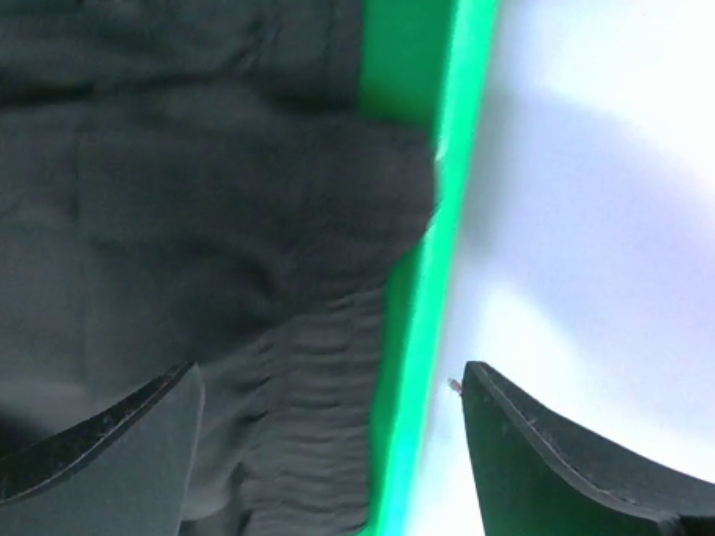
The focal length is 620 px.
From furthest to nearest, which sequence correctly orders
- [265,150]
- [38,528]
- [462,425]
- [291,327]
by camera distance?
[462,425] → [291,327] → [265,150] → [38,528]

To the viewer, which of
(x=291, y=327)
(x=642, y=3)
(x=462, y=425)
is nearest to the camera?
(x=642, y=3)

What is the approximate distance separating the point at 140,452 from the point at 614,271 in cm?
11.5

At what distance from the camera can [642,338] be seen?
0.490 feet

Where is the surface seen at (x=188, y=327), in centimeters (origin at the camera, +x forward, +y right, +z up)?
(16.7, -4.6, -1.6)

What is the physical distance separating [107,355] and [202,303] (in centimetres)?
3.2

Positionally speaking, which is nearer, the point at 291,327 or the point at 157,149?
the point at 157,149

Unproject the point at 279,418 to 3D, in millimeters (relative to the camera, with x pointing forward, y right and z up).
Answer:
(196, -25, -49)

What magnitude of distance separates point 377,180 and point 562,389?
0.263 feet

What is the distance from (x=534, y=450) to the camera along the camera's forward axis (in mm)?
90

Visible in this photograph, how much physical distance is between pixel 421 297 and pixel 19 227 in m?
0.110

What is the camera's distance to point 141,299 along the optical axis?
16.6 cm

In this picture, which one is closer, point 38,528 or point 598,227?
point 38,528

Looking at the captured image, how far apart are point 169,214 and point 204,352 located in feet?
0.135

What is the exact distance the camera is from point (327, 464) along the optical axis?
0.207 meters

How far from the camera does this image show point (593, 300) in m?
0.158

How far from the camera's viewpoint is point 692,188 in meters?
0.130

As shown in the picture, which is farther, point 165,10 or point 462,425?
point 462,425

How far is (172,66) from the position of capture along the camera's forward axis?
149 mm

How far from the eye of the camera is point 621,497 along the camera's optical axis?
0.224ft

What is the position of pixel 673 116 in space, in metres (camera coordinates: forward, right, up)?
(0.129, 0.066, 0.032)

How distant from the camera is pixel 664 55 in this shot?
12.7 cm

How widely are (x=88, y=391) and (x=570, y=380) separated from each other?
13.8cm
